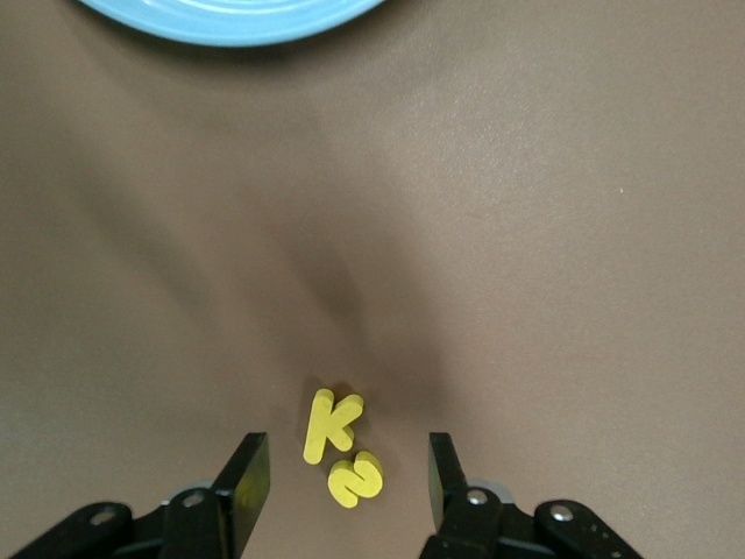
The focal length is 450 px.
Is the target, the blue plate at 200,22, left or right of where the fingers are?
left
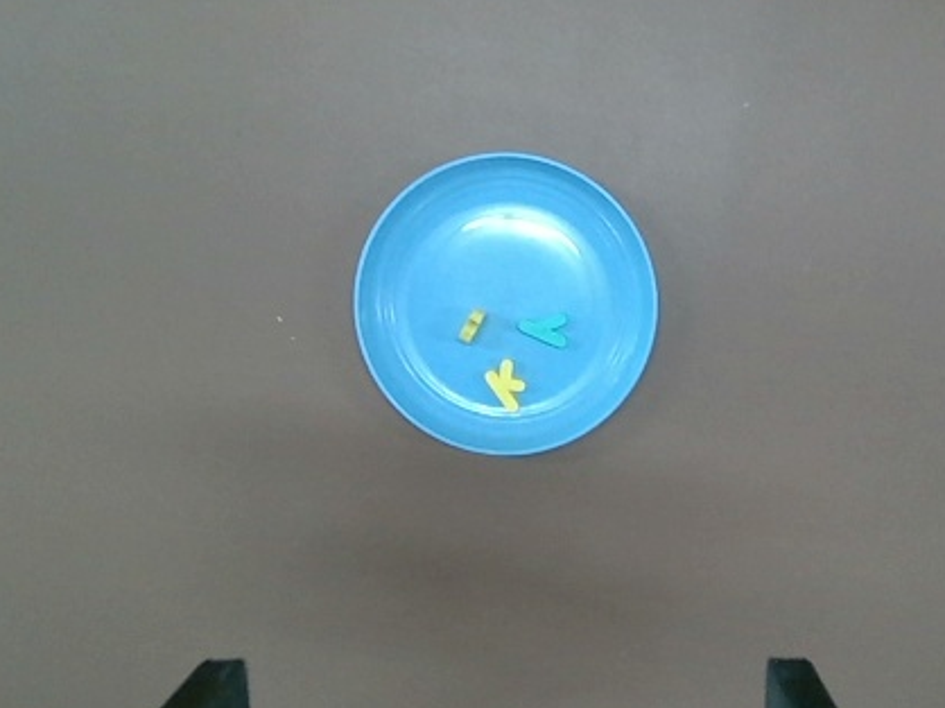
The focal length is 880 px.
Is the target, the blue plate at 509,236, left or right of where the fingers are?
left
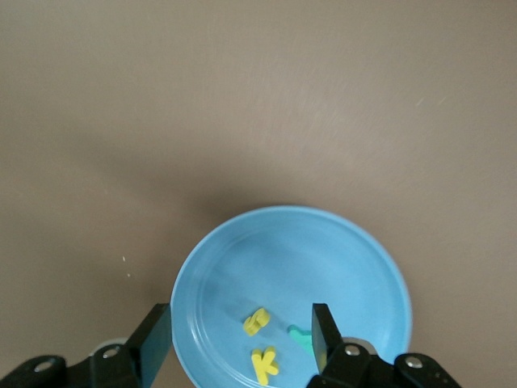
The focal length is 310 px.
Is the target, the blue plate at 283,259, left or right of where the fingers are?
right
